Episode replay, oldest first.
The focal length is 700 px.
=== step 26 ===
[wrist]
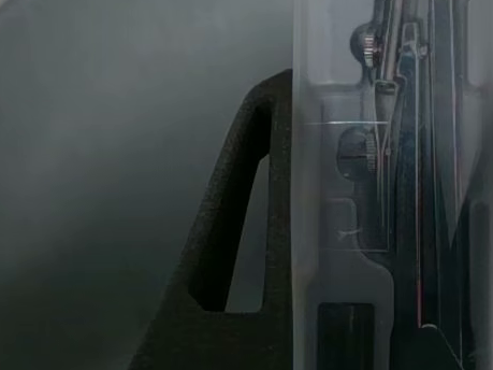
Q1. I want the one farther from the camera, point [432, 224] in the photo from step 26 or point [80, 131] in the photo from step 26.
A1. Point [80, 131] in the photo from step 26

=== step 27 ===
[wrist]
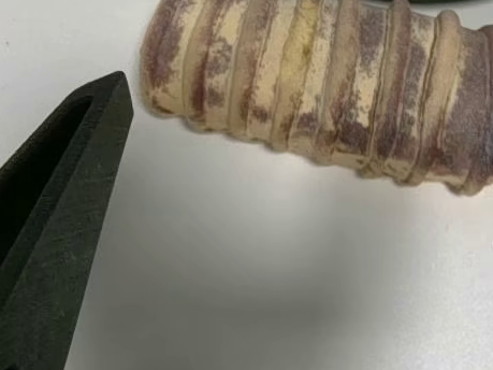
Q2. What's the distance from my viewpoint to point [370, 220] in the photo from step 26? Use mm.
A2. 125 millimeters

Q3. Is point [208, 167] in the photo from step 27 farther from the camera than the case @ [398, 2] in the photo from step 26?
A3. Yes

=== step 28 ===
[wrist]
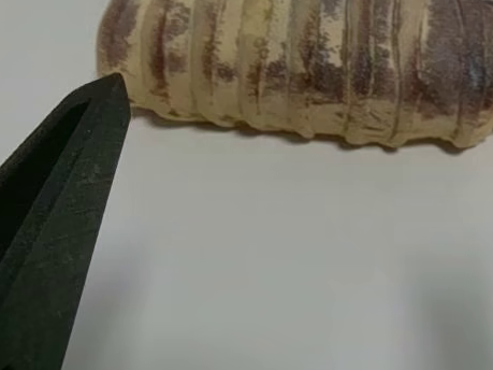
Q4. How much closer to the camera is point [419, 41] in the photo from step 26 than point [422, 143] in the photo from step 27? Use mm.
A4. 121 millimeters

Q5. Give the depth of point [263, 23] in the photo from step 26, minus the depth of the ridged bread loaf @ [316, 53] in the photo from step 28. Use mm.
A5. -54 millimeters

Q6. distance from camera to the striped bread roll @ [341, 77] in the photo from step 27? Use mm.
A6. 245 millimeters

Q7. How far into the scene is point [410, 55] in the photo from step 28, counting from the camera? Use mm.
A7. 228 millimeters

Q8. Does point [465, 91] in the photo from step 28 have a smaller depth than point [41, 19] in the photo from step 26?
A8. No

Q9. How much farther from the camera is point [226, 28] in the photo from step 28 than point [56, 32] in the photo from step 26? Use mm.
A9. 60 millimeters

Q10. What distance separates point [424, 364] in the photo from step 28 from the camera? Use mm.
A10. 195 millimeters

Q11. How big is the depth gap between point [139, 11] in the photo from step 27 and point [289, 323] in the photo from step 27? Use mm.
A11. 43 millimeters

